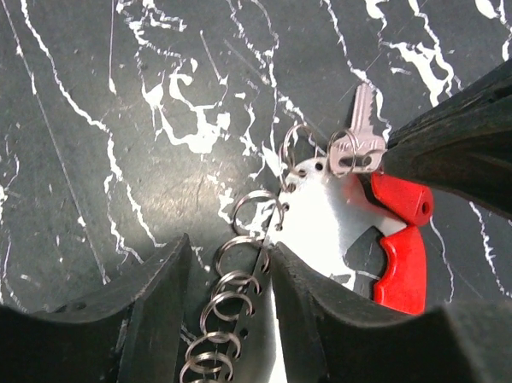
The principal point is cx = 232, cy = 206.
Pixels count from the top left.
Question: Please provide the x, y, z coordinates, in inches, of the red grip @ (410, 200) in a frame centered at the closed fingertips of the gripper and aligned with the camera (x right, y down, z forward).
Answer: (3.5, -0.9, 0.5)

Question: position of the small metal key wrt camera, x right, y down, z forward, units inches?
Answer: (2.4, -1.0, 6.4)

